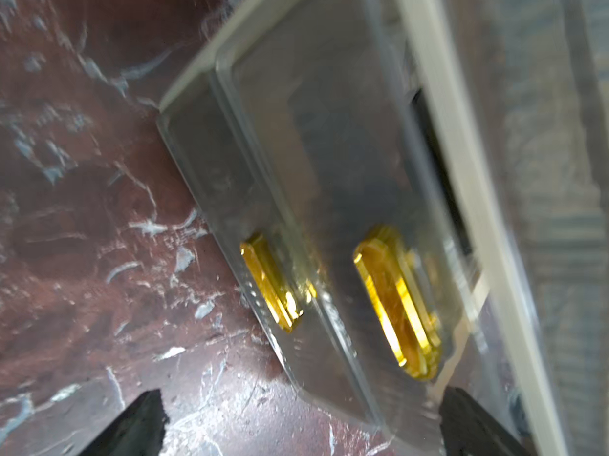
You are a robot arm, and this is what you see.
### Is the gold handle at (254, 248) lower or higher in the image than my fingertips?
Higher.

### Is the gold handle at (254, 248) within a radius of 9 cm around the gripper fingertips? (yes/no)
Yes.

